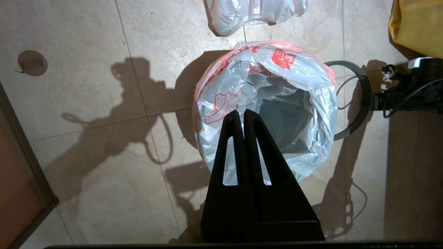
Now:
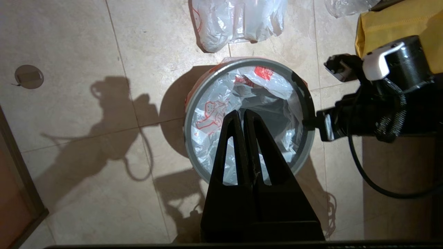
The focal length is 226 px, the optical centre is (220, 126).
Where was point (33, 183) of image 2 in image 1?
[43, 172]
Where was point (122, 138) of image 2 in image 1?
[130, 128]
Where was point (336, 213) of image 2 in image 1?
[355, 210]
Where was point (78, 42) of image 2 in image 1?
[81, 25]
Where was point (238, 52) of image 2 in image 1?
[254, 35]
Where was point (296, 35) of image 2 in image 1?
[320, 15]
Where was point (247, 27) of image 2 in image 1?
[265, 6]
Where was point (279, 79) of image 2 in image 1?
[301, 68]
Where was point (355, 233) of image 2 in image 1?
[374, 231]
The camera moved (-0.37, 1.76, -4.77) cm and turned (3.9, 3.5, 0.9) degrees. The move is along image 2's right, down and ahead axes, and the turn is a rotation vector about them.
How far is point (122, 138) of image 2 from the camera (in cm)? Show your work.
Match in image 1: (130, 128)
Lens distortion: small
Corrected for the turn = (130, 128) rotated by (-3.9, -3.5, -0.9) degrees = (113, 145)
Shift in x = 113 - 122 = -9 px, too small to triangulate
Depth ~ 66.4 cm
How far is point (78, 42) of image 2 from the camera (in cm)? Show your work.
Match in image 1: (81, 25)
Lens distortion: small
Corrected for the turn = (81, 25) rotated by (-3.9, -3.5, -0.9) degrees = (64, 42)
Shift in x = 64 - 78 = -14 px
Pixels from centre = 64 - 220 = -156 px
Depth = (focal length * move right - pixels from centre * move ahead) / shift = (226 * (-0.37) - (-156) * (-4.77)) / (-14) = (-83.62 - 744.12) / (-14) = -827.74 / (-14) = 59.1 cm
